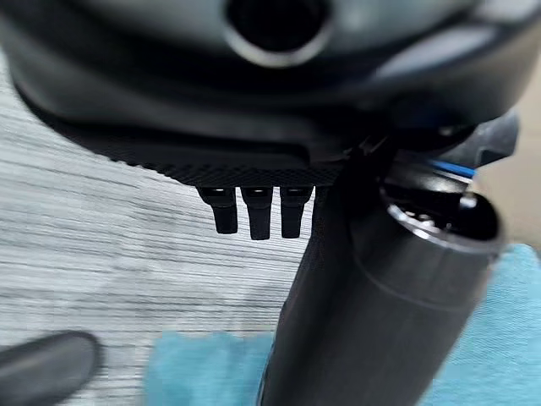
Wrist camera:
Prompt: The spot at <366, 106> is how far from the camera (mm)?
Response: 52

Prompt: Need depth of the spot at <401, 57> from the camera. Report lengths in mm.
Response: 45

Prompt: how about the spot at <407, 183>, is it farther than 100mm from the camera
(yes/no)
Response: no

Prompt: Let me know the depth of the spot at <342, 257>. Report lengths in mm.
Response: 63

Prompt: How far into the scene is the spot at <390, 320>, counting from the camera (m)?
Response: 0.062

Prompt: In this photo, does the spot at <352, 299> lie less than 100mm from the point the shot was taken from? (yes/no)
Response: yes

